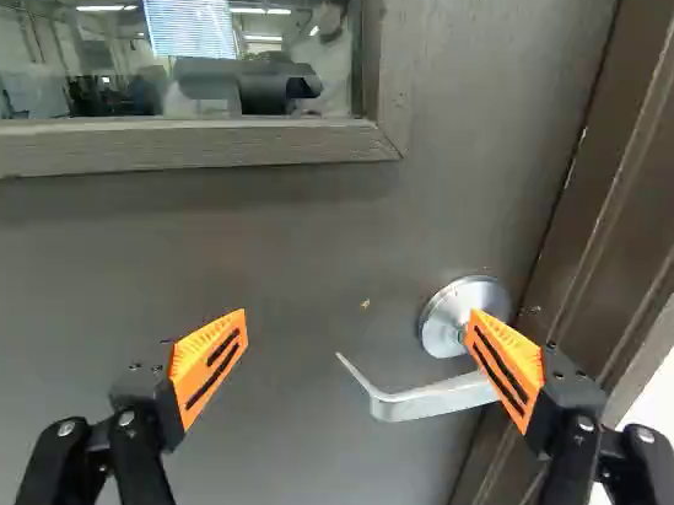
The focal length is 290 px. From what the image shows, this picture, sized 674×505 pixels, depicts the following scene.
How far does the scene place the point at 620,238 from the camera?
18.5 cm

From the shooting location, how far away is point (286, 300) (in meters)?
0.212

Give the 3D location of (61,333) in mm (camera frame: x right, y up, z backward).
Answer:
(-172, -51, -189)

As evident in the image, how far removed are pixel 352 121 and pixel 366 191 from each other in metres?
0.043

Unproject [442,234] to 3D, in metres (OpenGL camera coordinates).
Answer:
(0.079, 0.014, -0.214)

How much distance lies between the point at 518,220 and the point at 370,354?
164 millimetres

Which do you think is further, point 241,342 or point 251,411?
point 251,411

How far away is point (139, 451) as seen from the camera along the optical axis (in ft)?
0.316

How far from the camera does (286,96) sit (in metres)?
0.166

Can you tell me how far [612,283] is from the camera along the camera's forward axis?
0.637ft

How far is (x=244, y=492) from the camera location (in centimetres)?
30.8

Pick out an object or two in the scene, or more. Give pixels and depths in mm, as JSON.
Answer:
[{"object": "door", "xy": [280, 238], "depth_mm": 190}]

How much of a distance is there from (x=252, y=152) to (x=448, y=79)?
4.75 inches

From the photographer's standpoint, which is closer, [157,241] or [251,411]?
[157,241]

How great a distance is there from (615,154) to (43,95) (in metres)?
0.327

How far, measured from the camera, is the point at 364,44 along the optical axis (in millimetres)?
156

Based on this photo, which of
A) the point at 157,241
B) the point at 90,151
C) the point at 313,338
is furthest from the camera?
the point at 313,338

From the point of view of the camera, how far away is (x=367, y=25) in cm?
15.0
